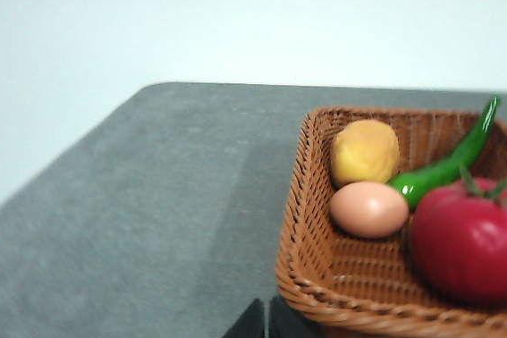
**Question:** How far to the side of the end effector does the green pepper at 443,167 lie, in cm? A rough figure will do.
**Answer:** Right by 16cm.

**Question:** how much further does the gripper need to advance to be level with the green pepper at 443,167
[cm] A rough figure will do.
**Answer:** 25cm.

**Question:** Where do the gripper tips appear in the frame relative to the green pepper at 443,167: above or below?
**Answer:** Below.

